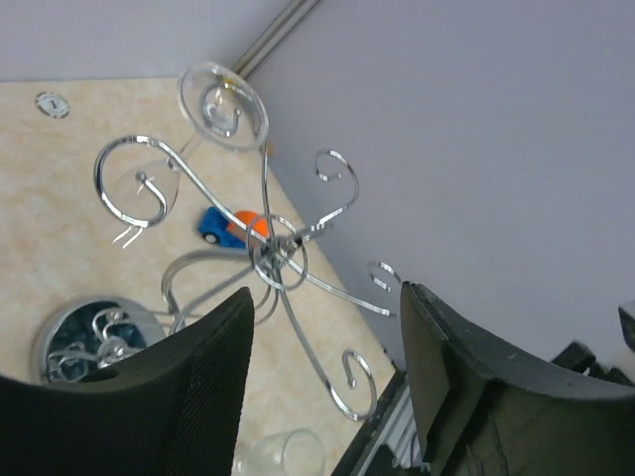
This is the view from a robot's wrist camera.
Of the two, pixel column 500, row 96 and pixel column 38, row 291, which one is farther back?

pixel column 500, row 96

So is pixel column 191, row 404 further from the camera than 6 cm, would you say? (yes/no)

yes

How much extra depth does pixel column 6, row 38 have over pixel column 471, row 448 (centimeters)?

about 42.9 cm

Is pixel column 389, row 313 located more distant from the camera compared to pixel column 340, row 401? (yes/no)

yes

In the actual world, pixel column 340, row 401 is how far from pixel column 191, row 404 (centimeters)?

about 69.5 cm

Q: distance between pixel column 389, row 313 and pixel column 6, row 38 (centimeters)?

about 74.3 cm

